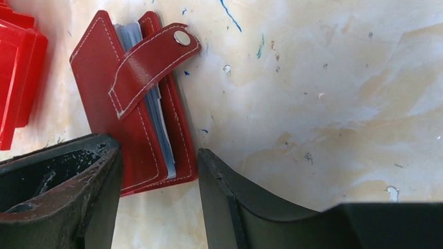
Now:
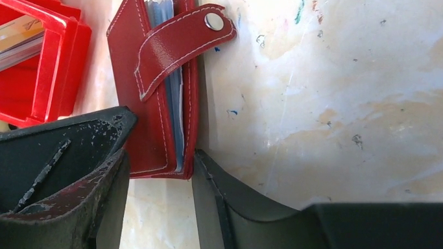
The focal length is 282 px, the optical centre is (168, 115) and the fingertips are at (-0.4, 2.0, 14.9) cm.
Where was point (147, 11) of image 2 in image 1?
[117, 34]
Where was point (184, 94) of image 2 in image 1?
[164, 107]
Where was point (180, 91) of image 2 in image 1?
[159, 105]
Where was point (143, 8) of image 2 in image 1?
[113, 32]
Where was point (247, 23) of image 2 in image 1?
[214, 53]
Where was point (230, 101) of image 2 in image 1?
[201, 121]
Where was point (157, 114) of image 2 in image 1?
[139, 128]
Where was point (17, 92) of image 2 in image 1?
out of view
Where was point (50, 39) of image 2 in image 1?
[4, 51]
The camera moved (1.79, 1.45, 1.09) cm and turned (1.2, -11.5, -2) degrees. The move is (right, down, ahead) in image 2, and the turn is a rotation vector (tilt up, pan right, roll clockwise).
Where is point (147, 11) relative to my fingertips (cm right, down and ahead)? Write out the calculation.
Match in image 1: (117, 34)
Lens distortion: small
Without the rotation = (117, 34) rotated by (-1.2, 11.5, 2) degrees = (177, 41)
Shift in x = 177 - 147 = 30 px
Pixels from centre = 177 - 168 = 9 px
Depth = (focal length * move right - pixels from centre * move ahead) / shift = (282 * 1.79 - 9 * 1.09) / 30 = (504.78 - 9.81) / 30 = 494.97 / 30 = 16.5 cm
Right of the camera = (x - centre x) * depth / focal length = (147 - 168) * 16.5 / 282 = -1.2 cm
Down from the camera = (y - centre y) * depth / focal length = (11 - 115) * 16.5 / 282 = -6.1 cm
Offset = (right, down, depth) - fingertips = (-1.2, -6.1, 16.5) - (-0.4, 2.0, 14.9) = (-0.8, -8.1, 1.6) cm
Is that point where the fingertips would close? no
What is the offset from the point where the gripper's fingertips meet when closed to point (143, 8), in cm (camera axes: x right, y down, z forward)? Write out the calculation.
Match in image 1: (113, 32)
Lens distortion: small
Without the rotation = (113, 32) rotated by (-1.2, 11.5, 2) degrees = (173, 39)
Shift in y = 39 - 8 = 31 px
Pixels from centre = 39 - 115 = -76 px
Depth = (focal length * move down - pixels from centre * move ahead) / shift = (282 * 1.45 - (-76) * 1.09) / 31 = (408.9 - (-82.84)) / 31 = 491.74 / 31 = 15.9 cm
Right of the camera = (x - centre x) * depth / focal length = (143 - 168) * 15.9 / 282 = -1.4 cm
Down from the camera = (y - centre y) * depth / focal length = (8 - 115) * 15.9 / 282 = -6.0 cm
Offset = (right, down, depth) - fingertips = (-1.4, -6.0, 15.9) - (-0.4, 2.0, 14.9) = (-1.0, -8.0, 1.0) cm
Is that point where the fingertips would close? no
